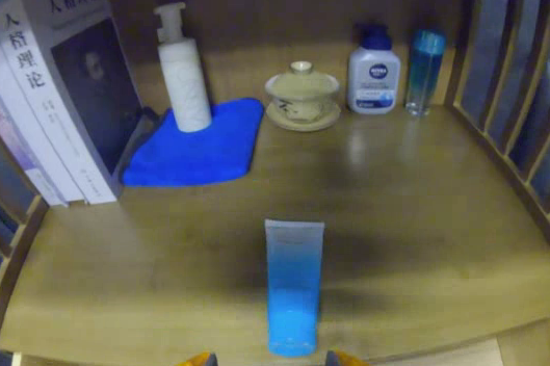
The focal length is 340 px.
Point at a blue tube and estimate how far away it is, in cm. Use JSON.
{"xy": [294, 288], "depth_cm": 20.7}
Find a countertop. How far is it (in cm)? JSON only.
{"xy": [436, 241], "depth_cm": 24.9}
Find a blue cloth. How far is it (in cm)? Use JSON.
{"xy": [199, 146], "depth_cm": 34.7}
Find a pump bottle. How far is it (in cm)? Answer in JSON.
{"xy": [182, 70], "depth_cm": 31.6}
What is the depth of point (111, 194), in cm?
30.9
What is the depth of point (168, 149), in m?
0.345
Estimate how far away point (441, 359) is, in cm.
28.1
